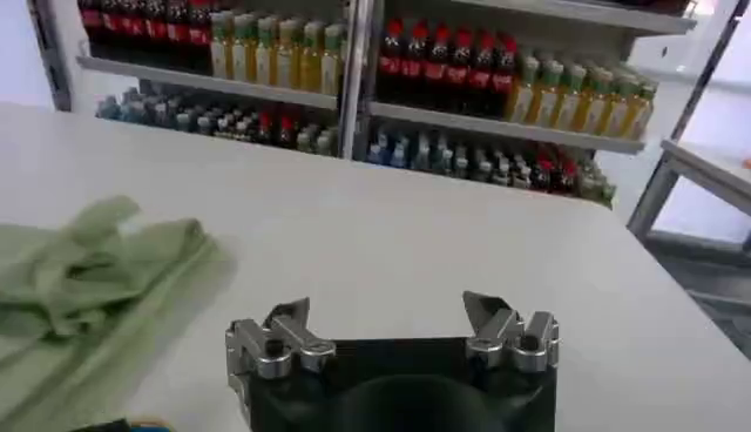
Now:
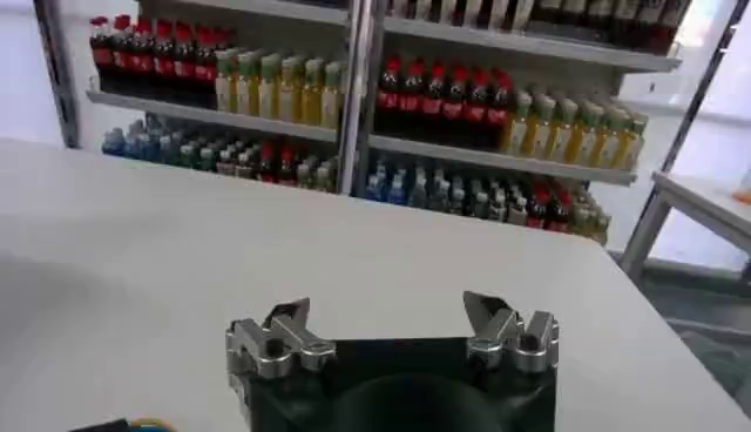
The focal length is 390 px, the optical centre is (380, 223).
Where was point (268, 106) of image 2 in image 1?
[265, 71]
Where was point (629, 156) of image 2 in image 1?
[638, 124]
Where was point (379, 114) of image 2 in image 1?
[381, 80]
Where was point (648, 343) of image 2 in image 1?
[659, 308]
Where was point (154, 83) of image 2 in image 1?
[146, 48]
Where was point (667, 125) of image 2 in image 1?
[677, 91]
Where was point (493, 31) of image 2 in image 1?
out of view
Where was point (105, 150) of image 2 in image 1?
[99, 119]
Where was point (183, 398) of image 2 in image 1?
[184, 362]
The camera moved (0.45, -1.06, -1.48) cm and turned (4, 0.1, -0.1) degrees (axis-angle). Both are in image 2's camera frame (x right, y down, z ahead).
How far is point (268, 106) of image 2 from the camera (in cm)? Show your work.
In image 1: (265, 71)
Lens distortion: small
Without the rotation = (265, 71) rotated by (-4, -0.1, 0.1) degrees = (267, 101)
Shift in y = 101 − 106 = -5 px, too small to triangulate
Depth ≈ 130.1 cm
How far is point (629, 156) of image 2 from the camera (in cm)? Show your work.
In image 1: (638, 124)
Lens distortion: small
Without the rotation = (638, 124) rotated by (-4, -0.1, 0.1) degrees = (633, 153)
Shift in x = 633 − 629 = 4 px, too small to triangulate
Depth ≈ 125.7 cm
